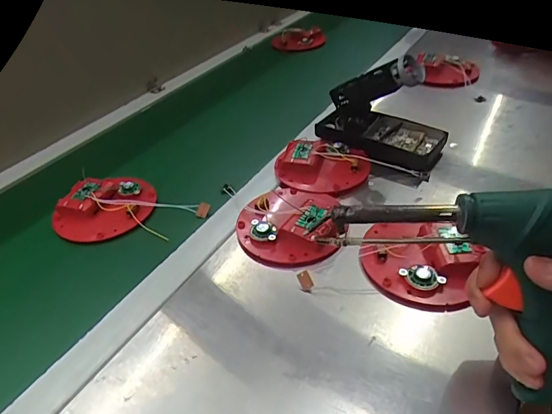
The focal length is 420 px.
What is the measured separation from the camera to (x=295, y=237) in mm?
435

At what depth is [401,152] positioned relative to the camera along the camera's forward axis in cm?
53.6

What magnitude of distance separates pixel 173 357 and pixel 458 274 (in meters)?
0.261

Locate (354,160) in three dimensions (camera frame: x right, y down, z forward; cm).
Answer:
(10.0, -5.9, 53.9)

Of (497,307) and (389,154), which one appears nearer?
(497,307)

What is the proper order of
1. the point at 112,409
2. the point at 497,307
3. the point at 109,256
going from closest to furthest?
the point at 497,307, the point at 112,409, the point at 109,256

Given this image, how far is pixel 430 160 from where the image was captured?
1.741 feet

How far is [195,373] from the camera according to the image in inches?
13.45

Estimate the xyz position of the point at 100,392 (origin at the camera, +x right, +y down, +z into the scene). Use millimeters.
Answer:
(-139, 147, 335)

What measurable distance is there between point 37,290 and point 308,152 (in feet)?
1.309

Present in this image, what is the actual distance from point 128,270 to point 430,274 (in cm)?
37.6

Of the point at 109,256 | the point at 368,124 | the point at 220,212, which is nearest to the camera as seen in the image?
the point at 220,212

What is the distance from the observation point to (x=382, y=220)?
29.0cm

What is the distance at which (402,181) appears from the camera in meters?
0.546

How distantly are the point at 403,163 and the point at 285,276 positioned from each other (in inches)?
8.63

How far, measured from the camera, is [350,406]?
309 millimetres

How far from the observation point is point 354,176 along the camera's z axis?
0.521 metres

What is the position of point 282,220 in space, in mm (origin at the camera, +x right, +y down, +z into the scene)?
(7, 15, 466)

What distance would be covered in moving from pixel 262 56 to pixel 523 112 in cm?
61.5

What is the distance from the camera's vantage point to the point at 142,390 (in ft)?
1.096

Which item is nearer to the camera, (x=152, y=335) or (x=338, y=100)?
(x=152, y=335)

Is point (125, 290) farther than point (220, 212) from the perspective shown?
Yes

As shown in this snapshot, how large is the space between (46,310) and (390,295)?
44.3 centimetres
